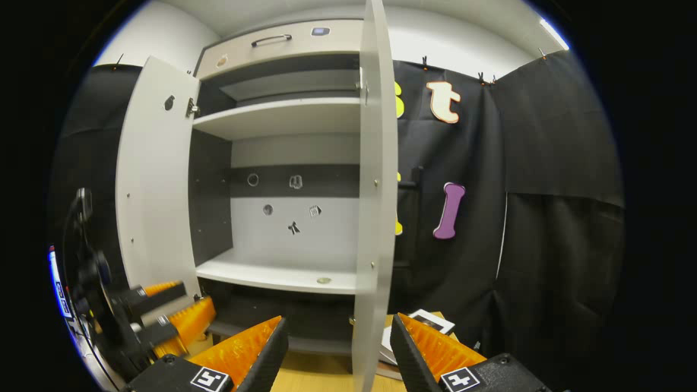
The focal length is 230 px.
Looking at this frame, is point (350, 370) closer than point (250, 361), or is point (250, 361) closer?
point (250, 361)

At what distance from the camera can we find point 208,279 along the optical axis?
60.1cm

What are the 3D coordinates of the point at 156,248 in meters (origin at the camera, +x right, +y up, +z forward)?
(-0.473, -0.114, 0.396)

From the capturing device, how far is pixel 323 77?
0.624m

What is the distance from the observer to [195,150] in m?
0.582

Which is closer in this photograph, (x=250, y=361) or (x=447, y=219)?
(x=250, y=361)

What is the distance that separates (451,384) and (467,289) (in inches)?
49.55

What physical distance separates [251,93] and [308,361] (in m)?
1.080

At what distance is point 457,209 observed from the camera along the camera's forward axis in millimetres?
1033

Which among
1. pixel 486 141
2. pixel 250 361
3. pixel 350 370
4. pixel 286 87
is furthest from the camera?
pixel 486 141

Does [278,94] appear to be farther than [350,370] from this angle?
Yes

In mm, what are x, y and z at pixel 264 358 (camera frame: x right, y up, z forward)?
(-42, -89, 79)

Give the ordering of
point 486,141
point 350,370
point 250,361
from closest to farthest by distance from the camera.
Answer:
point 250,361 < point 350,370 < point 486,141

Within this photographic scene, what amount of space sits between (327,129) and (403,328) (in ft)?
2.263

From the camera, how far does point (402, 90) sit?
3.319 feet

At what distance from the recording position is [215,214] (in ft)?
2.310

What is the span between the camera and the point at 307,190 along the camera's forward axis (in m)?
0.818

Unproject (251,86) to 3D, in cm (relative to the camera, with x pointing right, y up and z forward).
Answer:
(-31.6, 45.8, 65.1)

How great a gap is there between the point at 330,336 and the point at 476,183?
1.015m

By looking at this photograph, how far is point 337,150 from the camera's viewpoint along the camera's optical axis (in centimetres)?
80.7

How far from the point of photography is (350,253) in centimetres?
82.1

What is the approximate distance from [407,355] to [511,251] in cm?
119.5

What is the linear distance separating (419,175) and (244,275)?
2.725 ft
